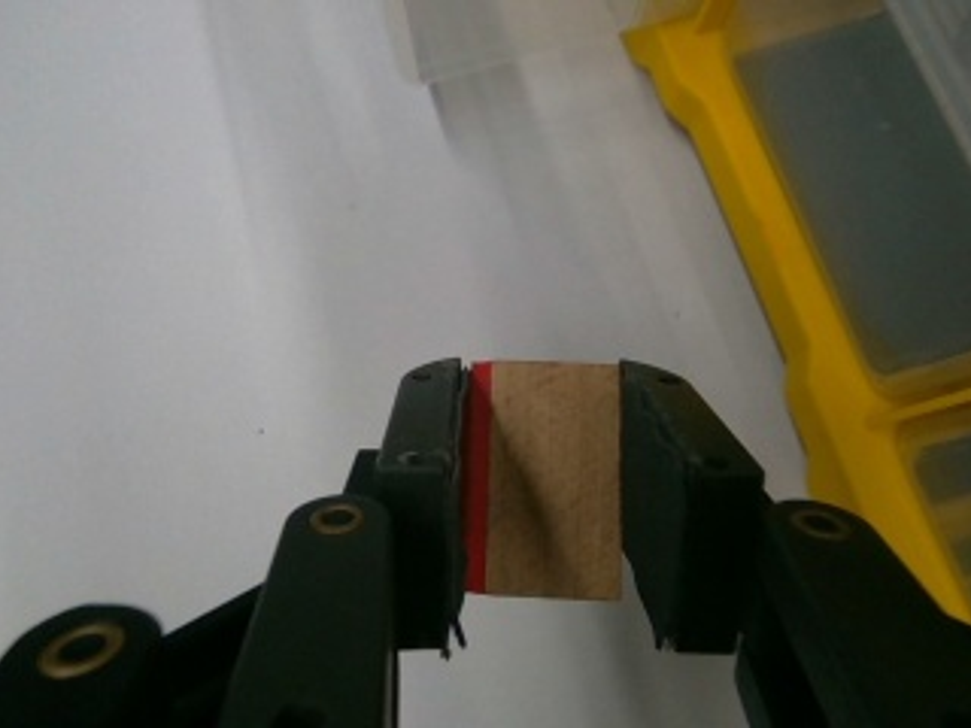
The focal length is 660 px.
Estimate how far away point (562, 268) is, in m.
0.203
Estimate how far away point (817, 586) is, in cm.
5.5
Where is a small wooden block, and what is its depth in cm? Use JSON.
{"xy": [541, 435], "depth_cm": 8.3}
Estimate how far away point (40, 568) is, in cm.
17.9
